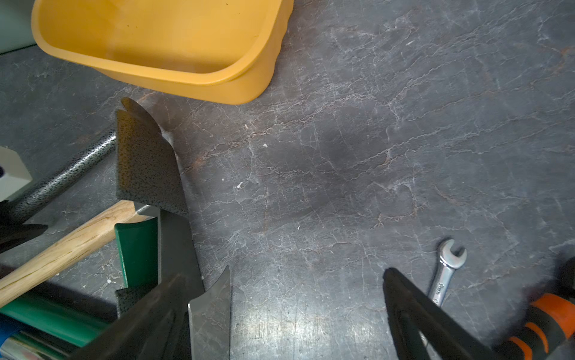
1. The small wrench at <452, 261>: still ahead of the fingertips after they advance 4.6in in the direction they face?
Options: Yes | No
No
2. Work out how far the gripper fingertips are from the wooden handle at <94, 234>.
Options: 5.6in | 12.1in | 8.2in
8.2in
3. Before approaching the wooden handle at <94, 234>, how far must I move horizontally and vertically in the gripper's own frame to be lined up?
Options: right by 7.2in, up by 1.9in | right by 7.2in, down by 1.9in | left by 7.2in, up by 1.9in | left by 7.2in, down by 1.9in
left by 7.2in, down by 1.9in
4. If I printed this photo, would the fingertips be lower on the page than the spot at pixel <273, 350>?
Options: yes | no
no
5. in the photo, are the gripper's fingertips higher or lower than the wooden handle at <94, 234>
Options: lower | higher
lower
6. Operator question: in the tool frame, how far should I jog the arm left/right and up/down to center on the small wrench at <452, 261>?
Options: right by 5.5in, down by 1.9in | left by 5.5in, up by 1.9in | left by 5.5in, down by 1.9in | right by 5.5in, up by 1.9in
right by 5.5in, down by 1.9in
